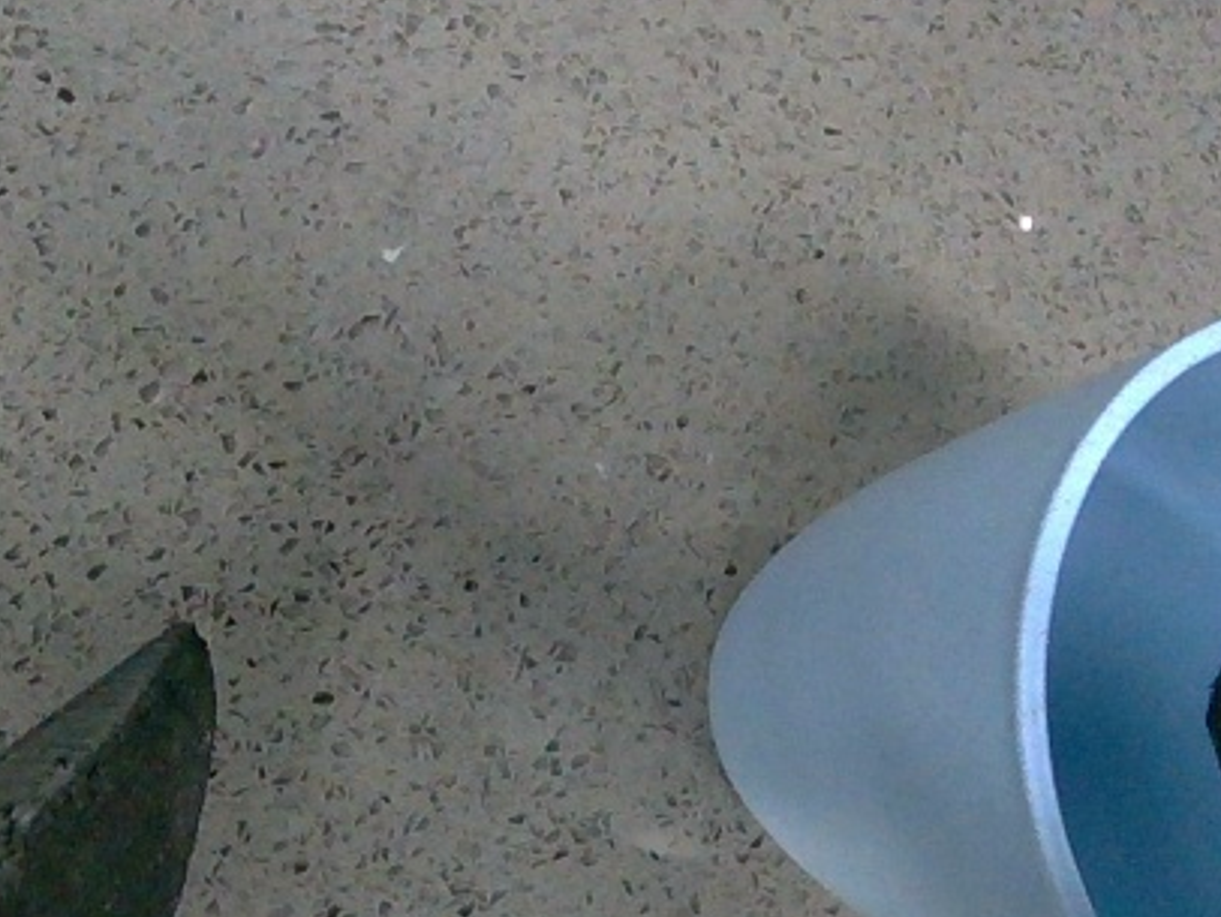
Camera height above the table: 19 centimeters
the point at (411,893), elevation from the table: 0 centimeters
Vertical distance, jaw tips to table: 9 centimeters
